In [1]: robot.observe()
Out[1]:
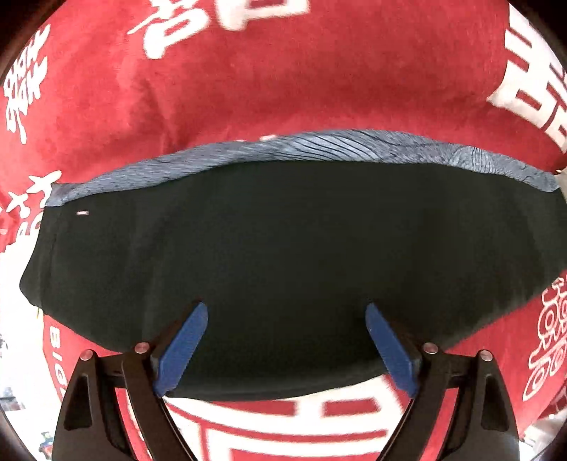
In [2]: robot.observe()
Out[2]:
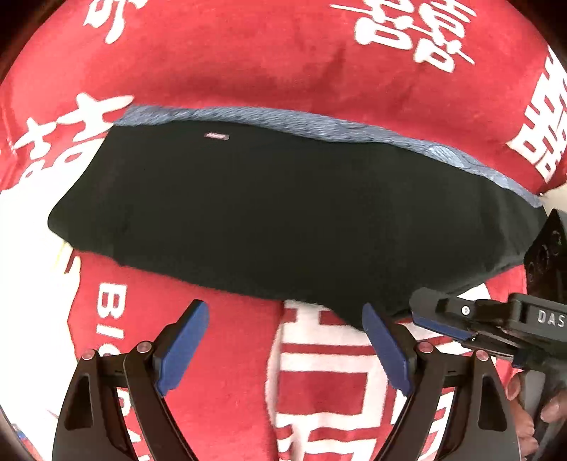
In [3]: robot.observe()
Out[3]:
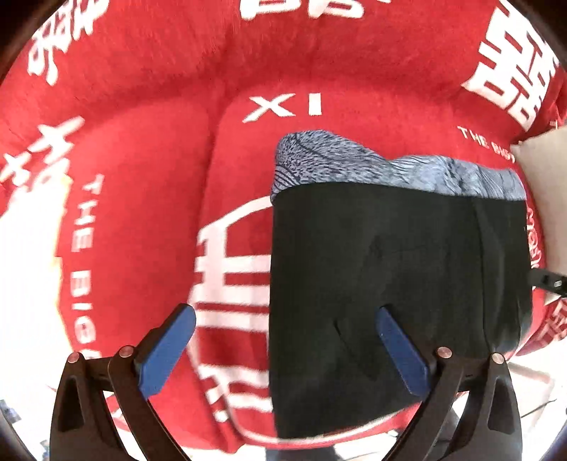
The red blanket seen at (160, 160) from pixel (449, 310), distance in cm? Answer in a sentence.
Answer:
They're about 33.8 cm apart.
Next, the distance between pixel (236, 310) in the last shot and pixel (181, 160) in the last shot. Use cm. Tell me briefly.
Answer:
Somewhere around 18.9 cm.
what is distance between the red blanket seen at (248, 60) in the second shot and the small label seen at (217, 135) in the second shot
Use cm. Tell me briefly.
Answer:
10.6 cm or so.
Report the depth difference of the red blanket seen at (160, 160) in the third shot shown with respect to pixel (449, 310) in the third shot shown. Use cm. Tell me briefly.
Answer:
10.4 cm farther.
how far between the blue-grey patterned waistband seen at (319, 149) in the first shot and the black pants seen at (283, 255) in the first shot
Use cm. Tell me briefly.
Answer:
About 12.1 cm, straight-line.
